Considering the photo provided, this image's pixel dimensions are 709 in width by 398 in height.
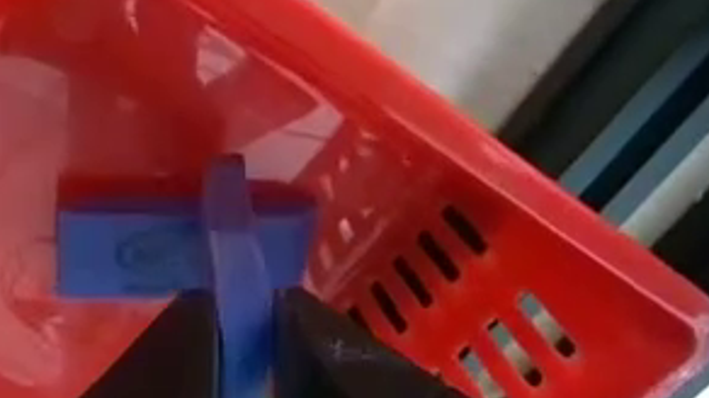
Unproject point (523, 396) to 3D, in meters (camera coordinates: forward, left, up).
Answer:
(0.118, -0.023, -0.028)

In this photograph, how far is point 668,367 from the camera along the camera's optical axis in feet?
0.356

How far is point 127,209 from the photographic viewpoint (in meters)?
0.128

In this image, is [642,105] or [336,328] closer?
[336,328]

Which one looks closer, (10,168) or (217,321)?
(217,321)

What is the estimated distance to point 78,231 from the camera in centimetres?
12.6

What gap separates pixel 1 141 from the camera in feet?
0.404

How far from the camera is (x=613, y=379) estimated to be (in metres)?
0.112

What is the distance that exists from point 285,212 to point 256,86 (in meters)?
0.022

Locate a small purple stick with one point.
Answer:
[231, 290]

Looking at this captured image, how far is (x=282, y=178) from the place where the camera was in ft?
0.456

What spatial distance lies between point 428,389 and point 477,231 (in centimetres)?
6.2

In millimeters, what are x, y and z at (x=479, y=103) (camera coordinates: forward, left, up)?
(149, -21, 17)

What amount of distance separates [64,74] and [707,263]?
0.132 metres

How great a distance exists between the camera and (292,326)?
0.095 meters

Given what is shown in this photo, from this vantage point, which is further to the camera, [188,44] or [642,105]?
[642,105]

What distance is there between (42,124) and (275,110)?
3.9cm

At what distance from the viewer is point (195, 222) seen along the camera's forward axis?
0.130 meters
